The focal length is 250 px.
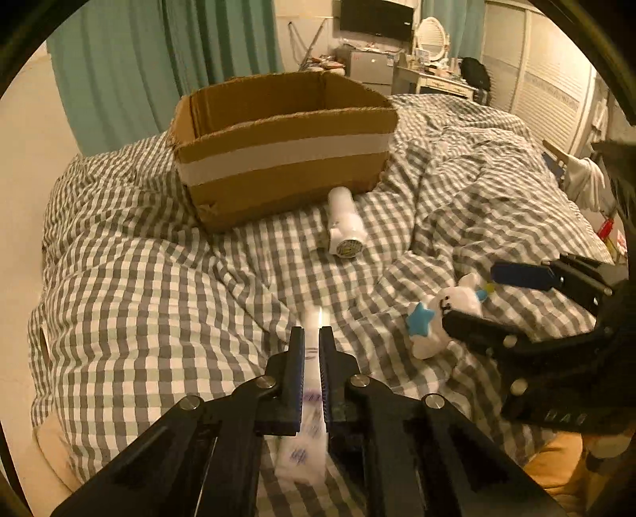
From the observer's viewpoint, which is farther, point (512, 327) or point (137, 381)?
point (137, 381)

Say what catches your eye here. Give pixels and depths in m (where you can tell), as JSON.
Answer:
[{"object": "white bottle", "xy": [345, 222], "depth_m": 0.275}, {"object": "thin white tube", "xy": [307, 438]}, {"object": "grey checked duvet", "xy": [139, 278], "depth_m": 0.200}, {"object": "cardboard box", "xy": [285, 159], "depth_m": 0.251}, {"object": "plush toy", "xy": [435, 333], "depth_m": 0.154}, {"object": "wardrobe", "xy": [536, 79]}]

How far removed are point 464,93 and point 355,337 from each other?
2.689 m

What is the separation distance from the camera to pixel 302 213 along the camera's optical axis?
32.6 centimetres

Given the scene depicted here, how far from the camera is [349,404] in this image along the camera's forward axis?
0.076m

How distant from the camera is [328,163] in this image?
0.280 m

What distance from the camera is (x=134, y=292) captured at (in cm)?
18.8

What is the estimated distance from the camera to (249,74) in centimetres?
157.7

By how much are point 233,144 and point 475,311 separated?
25.6 centimetres

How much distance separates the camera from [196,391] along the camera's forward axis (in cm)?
13.9

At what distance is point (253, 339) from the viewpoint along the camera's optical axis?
23.5 cm

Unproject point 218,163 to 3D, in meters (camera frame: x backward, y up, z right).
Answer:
(-0.221, 0.111, -0.092)

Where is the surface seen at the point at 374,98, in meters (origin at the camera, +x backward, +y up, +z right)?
(-0.276, 0.250, 0.095)

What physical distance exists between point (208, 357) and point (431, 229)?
0.293 meters

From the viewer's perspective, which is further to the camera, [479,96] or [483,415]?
[479,96]

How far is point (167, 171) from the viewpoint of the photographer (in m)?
0.397

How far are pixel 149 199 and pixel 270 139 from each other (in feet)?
0.620

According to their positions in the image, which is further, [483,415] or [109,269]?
[109,269]
